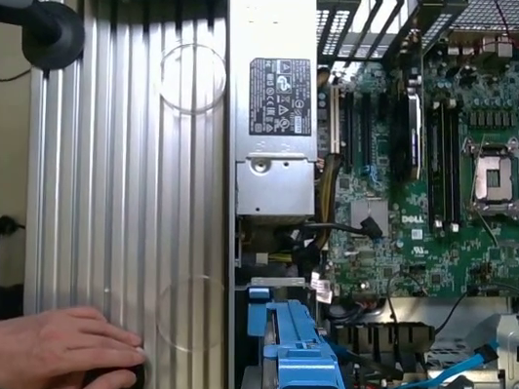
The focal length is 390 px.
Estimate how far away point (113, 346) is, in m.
0.414
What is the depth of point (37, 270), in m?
0.466
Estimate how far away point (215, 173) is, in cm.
48.1
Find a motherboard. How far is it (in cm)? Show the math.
Position in the image: (468, 214)
Endpoints: (441, 50), (446, 296)
Span in the image = sqrt((446 - 441)**2 + (296 - 50)**2) = 246 px
True span ~ 30.0 cm
Distance from the camera = focal length * true span / span in the image = 390 * 30.0 / 246 = 47.6 cm
